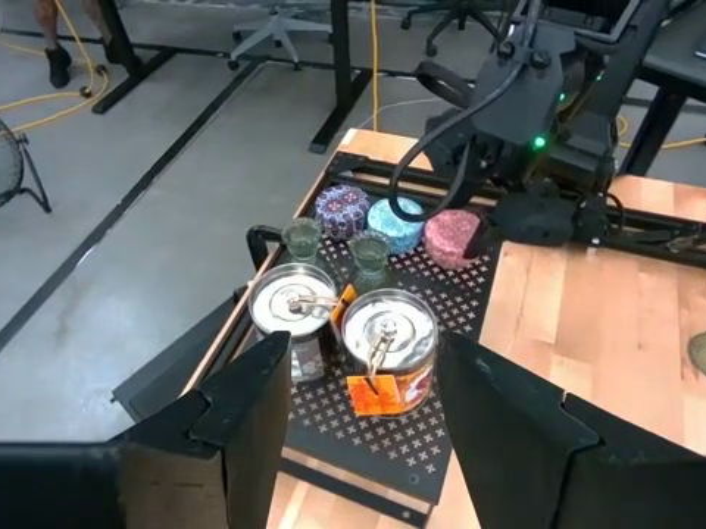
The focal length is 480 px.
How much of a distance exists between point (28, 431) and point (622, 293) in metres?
1.625

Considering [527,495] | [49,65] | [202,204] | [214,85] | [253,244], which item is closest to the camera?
[527,495]

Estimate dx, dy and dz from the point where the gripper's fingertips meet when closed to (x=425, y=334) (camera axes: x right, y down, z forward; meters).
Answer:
(0.054, 0.034, 0.266)

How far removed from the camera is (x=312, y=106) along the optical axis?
254.5 cm

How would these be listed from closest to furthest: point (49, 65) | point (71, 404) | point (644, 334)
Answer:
point (644, 334), point (71, 404), point (49, 65)

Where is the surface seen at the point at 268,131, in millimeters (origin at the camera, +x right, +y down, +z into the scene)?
(-436, -679, 2408)

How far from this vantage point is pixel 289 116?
8.176 ft

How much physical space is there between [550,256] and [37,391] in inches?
62.46

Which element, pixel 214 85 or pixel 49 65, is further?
pixel 49 65

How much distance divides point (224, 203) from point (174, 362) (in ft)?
3.831

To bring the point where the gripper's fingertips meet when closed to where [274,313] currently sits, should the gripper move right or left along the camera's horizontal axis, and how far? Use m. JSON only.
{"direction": "left", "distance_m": 0.068}

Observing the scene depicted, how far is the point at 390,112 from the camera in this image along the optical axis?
2.511 metres

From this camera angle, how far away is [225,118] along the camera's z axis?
8.222ft

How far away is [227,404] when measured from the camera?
0.222 ft

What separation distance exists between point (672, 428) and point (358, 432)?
1.232 ft

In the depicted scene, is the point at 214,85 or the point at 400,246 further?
the point at 214,85

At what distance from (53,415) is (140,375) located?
691 millimetres

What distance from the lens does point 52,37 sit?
2728 millimetres

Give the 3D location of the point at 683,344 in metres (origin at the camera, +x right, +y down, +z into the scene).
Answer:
(0.409, 0.100, 0.616)

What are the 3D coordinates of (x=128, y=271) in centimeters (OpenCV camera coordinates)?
(-88.3, 2.6, 180.7)

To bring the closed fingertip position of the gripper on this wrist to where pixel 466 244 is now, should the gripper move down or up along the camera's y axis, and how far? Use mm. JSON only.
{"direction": "up", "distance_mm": 41}

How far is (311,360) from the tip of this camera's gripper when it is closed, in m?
0.310

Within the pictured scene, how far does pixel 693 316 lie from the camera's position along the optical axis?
642 millimetres

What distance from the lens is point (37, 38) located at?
327.0cm

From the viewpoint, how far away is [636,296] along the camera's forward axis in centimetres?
66.7

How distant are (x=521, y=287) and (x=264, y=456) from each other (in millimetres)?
654

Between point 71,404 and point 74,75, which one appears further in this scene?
point 74,75
